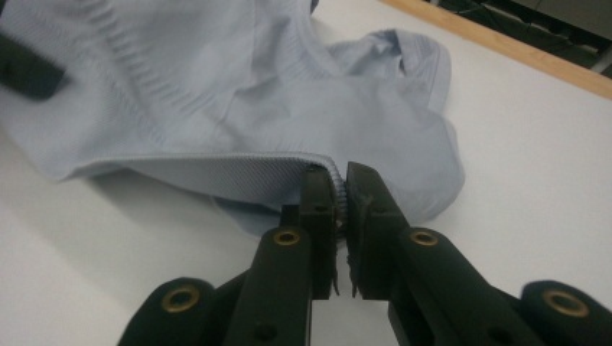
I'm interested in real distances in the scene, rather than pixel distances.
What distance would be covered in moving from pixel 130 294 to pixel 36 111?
0.353ft

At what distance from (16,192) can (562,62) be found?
0.563 m

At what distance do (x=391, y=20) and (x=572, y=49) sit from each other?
1.779 metres

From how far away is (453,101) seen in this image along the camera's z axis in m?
0.288

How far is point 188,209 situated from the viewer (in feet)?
0.636

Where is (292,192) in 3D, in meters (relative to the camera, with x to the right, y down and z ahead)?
(-0.006, 0.008, 0.132)

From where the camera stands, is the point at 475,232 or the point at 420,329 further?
the point at 475,232

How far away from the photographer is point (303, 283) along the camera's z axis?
0.059 metres

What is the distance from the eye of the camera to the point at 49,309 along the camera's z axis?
15.5 cm

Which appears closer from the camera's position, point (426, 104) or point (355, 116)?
point (355, 116)

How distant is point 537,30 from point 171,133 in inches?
80.02

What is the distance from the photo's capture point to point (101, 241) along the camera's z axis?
0.578ft

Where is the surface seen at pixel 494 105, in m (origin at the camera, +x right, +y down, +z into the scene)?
(0.178, -0.063, 0.293)

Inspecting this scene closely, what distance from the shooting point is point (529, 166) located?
0.828 ft

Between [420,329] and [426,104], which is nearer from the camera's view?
[420,329]

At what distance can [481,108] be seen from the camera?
288 millimetres

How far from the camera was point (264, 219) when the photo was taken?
0.171 metres

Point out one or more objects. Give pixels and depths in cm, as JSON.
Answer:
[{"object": "ribbed hem", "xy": [217, 166], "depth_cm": 12.4}]
